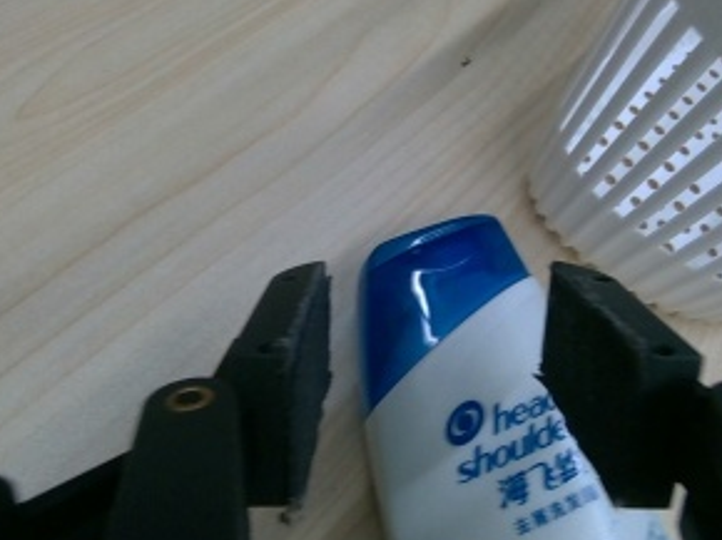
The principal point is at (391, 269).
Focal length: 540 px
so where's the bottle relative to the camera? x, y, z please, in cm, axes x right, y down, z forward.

(2.1, 4.7, 11.3)

